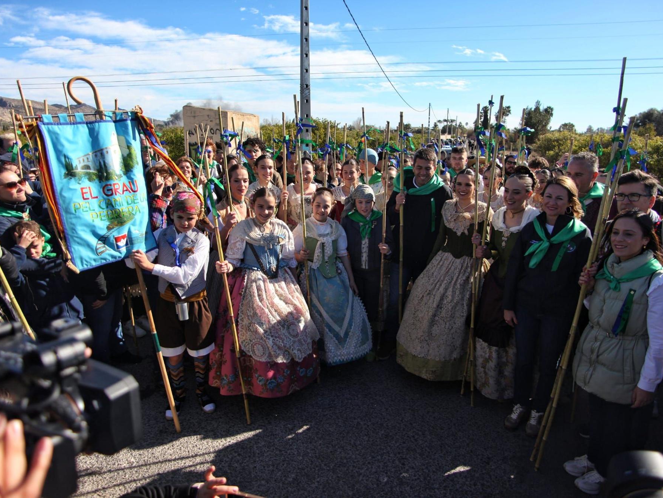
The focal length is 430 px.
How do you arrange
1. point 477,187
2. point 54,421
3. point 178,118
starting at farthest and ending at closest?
point 178,118 → point 477,187 → point 54,421

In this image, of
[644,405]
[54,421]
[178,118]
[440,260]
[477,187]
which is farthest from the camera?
[178,118]

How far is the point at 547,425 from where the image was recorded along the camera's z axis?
107 inches

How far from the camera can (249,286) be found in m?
3.45

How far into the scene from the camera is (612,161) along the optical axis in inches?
102

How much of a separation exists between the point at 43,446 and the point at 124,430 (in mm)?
157

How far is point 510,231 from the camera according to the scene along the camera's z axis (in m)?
3.31

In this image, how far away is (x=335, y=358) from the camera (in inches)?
151

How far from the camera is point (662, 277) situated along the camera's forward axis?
7.52 ft

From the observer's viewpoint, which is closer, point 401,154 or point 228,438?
point 228,438

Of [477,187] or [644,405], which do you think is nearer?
[644,405]

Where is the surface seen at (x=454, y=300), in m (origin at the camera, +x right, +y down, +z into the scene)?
(1.04, 0.43, 3.64)

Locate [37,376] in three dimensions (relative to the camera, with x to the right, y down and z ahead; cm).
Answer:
(-59, 26, 88)

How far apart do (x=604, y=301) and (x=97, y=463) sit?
3.39 m

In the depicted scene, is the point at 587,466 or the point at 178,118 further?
the point at 178,118

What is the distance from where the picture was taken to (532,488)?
2.66 metres

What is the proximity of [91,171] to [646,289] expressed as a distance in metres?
3.23

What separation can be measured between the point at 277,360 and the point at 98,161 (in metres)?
1.86

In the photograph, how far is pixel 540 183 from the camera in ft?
16.3

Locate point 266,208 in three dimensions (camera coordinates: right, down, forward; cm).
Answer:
(-52, -32, 348)

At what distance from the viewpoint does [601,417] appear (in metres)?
2.64

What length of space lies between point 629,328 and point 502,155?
13.6ft

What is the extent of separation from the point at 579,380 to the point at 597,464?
1.83 feet
